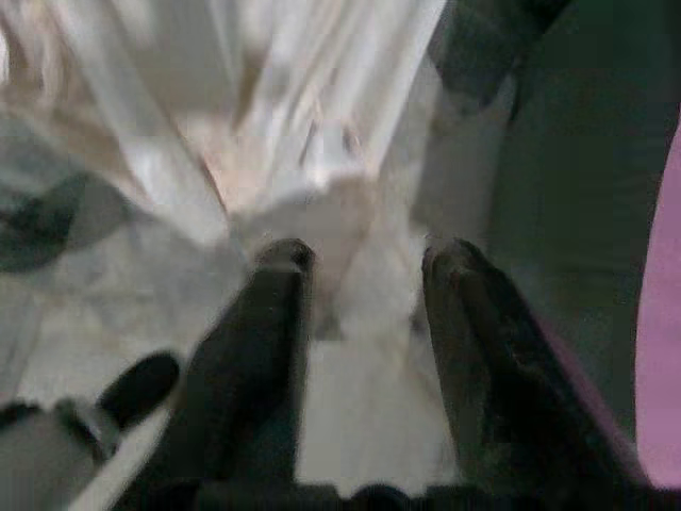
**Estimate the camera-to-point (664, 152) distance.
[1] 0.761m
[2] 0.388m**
2

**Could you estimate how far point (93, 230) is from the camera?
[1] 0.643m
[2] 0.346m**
1

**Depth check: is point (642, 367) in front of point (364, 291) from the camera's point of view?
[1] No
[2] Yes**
2

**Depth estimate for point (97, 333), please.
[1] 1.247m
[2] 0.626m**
2

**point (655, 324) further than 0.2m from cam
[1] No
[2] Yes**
2

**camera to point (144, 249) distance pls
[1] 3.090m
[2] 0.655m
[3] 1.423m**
2

